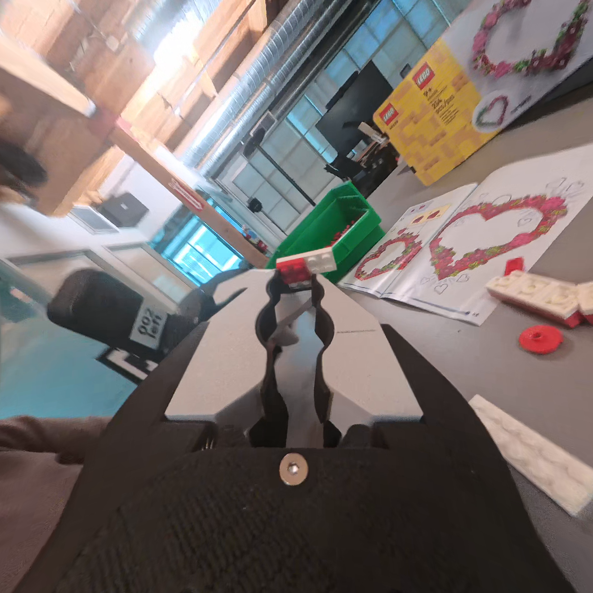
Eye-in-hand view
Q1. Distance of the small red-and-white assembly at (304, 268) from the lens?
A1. 5.4 in

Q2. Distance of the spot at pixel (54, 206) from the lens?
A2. 109.3 in

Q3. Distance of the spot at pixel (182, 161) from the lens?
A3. 165.0 in

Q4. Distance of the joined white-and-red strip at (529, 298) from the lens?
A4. 5.2 in

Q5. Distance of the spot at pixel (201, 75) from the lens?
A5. 139.7 in

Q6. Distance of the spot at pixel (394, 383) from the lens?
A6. 2.8 in

